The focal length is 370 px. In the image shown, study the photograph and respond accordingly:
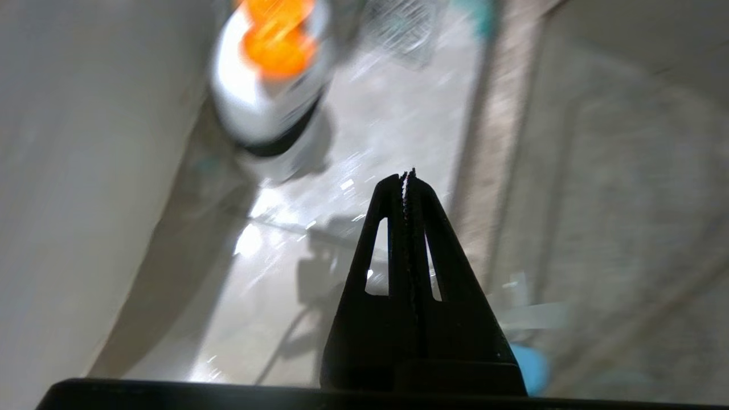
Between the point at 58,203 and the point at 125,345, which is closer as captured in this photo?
the point at 58,203

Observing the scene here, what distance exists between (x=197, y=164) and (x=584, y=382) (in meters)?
0.534

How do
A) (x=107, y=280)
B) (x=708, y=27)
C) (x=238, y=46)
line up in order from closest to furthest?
(x=238, y=46) → (x=107, y=280) → (x=708, y=27)

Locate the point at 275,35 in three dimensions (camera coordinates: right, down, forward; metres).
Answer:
(-0.039, -0.073, 0.158)

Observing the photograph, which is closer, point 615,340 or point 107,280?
point 107,280

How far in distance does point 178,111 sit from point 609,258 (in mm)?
541

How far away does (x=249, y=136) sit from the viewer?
0.238m

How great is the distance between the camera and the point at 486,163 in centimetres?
40.8

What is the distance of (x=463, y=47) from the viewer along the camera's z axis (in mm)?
489

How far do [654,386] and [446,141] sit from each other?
0.424 metres

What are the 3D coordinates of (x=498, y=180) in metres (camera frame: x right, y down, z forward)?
(0.148, -0.026, 0.407)

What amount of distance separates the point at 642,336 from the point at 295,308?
1.489 feet

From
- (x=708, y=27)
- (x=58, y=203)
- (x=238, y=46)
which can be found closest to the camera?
(x=238, y=46)

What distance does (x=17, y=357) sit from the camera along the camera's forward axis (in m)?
0.257

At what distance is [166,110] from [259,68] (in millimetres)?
241

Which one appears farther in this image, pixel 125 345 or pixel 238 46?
pixel 125 345

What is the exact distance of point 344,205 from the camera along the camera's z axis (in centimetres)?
43.5

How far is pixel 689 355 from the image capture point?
49.3cm

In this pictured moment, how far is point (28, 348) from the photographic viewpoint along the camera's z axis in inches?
10.34

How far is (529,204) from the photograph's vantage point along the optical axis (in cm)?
42.1

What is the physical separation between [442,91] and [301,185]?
8.73 inches

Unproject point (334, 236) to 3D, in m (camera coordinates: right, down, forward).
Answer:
(-0.037, 0.038, 0.429)

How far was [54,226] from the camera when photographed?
0.250 meters
